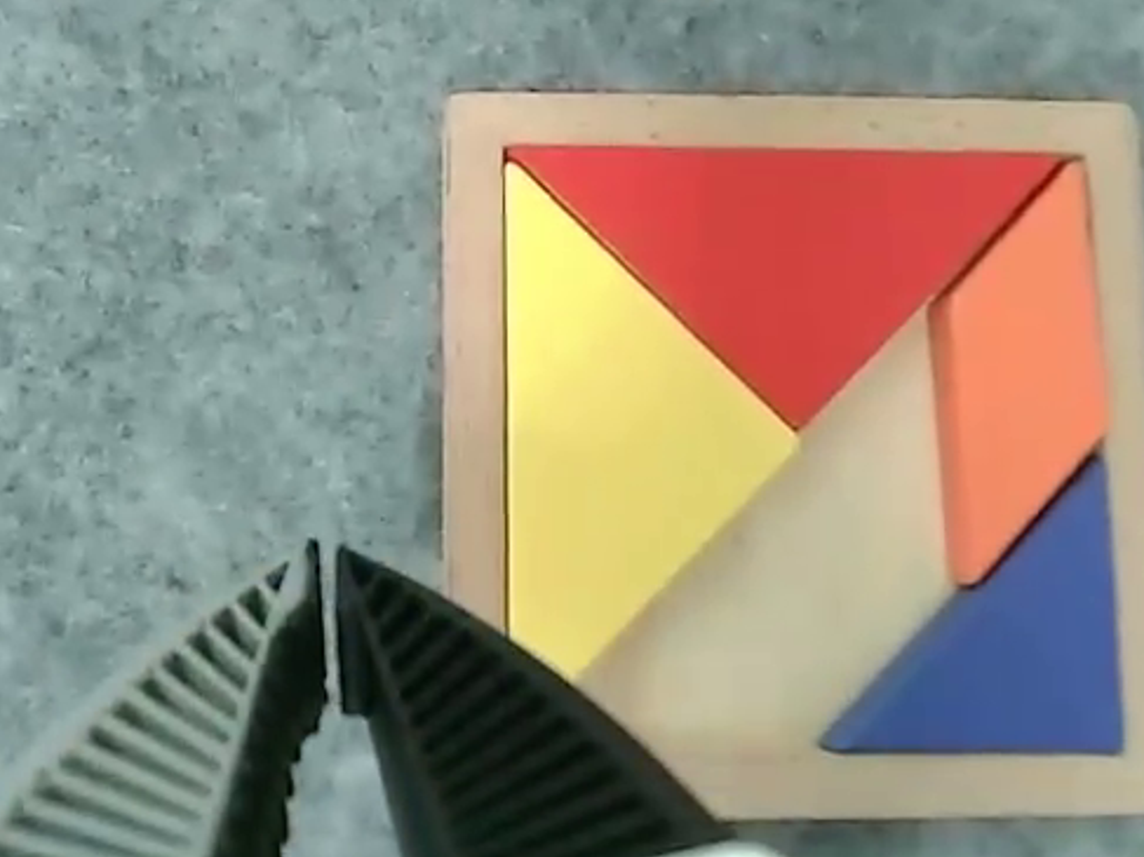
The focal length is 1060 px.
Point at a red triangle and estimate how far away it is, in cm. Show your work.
Pixel: (771, 254)
Opposite edges: (779, 411), (783, 151)
Apparent span = √((783 - 779)² + (411 - 151)²) = 260 px
Real span ≈ 4.5 cm
Depth = focal length × real span / apparent span = 1060 × 4.5 / 260 = 18.3 cm
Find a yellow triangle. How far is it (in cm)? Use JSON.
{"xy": [607, 433], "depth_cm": 17.5}
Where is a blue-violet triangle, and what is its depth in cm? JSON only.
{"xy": [1006, 658], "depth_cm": 17.5}
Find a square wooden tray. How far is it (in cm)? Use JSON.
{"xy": [473, 416], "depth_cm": 17.6}
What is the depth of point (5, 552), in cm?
18.1
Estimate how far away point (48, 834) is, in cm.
8.4
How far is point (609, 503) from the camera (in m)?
0.17
